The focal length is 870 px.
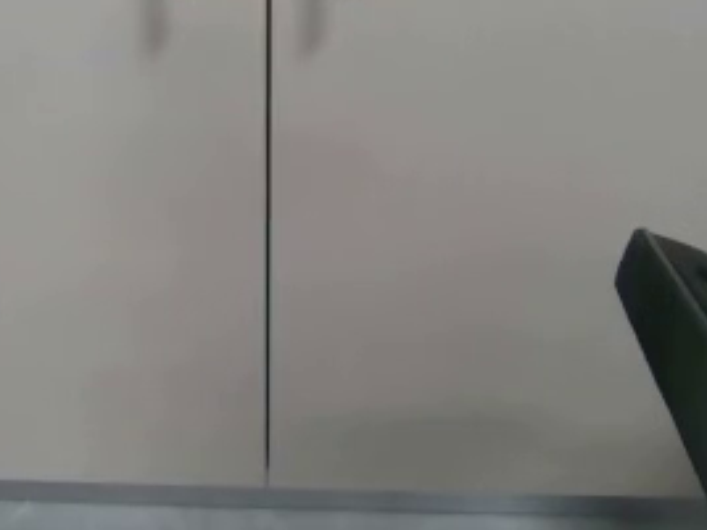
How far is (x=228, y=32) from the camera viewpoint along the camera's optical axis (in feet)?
1.450

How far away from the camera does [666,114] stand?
499 mm

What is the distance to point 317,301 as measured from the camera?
0.583m

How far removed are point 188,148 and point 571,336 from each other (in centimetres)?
30.1

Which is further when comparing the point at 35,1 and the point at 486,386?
the point at 486,386

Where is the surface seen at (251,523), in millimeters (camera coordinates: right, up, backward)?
(-103, -259, -847)

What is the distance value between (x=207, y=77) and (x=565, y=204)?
228mm

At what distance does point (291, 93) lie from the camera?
18.48 inches

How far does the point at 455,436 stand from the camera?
70.2 centimetres

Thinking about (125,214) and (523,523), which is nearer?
(125,214)

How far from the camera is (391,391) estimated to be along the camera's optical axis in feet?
2.151

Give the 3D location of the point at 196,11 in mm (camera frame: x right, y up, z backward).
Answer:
(-80, 127, -432)

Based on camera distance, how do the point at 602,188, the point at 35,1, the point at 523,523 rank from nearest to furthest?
the point at 35,1 → the point at 602,188 → the point at 523,523

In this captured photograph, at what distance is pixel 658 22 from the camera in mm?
459

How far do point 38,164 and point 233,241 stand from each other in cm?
12.7

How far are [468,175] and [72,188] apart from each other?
233 mm

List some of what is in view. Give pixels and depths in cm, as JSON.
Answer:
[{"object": "cabinet doors", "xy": [539, 133], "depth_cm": 50.0}]

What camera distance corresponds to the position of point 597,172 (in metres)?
0.523
